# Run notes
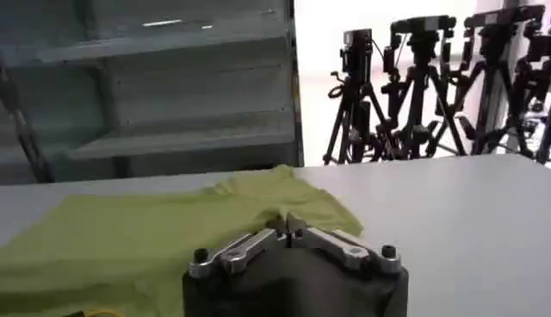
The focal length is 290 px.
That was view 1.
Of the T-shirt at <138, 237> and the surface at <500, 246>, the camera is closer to the surface at <500, 246>.
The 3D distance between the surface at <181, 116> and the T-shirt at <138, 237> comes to 109.1 cm.
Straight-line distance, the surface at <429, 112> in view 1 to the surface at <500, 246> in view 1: 124.2 cm.
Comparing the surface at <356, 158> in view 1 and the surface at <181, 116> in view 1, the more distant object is the surface at <181, 116> in view 1.
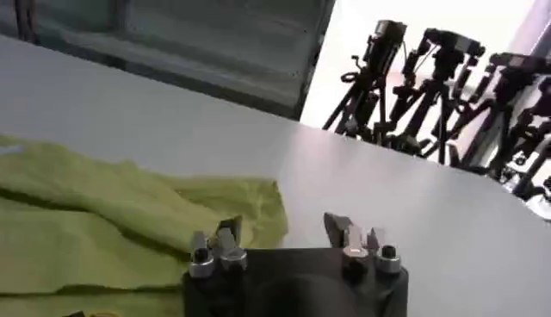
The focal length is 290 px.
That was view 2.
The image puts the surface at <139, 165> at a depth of 30.5 cm.
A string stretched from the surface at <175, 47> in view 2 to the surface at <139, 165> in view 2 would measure 113.9 cm.
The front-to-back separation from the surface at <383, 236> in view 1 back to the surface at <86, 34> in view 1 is 90.9 cm.
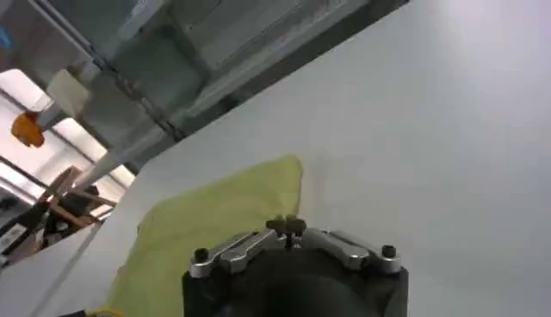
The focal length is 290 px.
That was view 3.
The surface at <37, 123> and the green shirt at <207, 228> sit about 151.9 cm from each other.
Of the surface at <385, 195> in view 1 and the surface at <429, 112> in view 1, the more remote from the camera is the surface at <429, 112> in view 1.
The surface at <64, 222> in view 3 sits 225.7 cm from the camera.
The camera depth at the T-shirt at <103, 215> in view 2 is 22.9 cm.
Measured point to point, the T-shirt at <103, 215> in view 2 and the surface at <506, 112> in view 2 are 140.1 cm apart.
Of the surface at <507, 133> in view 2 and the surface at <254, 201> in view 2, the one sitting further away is the surface at <507, 133> in view 2.
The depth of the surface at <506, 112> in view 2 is 112.4 cm.
